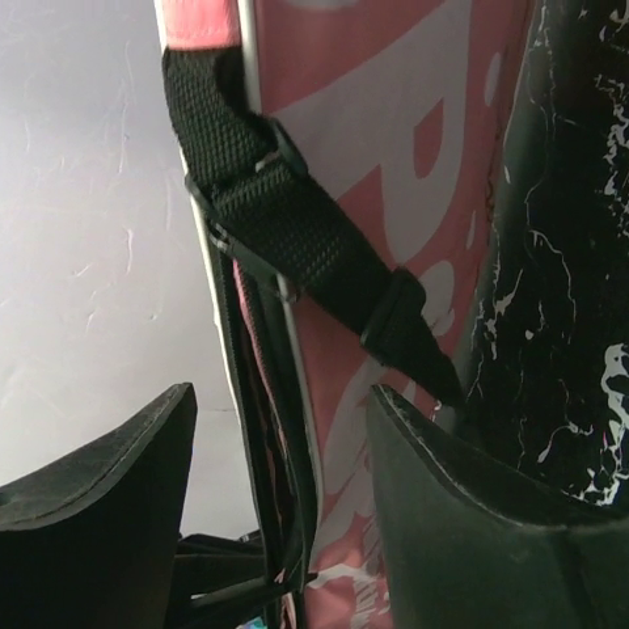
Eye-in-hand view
Query: Quick check: is the black strap at x=279, y=226 within 8cm of the fingertips on the gripper, as the crow flies?
A) No B) Yes
Result: B
Query: Hey, if the robot just pushed the gripper straight forward, would it end up more than 3cm off from the bag at x=319, y=212?
A) No B) Yes
Result: B
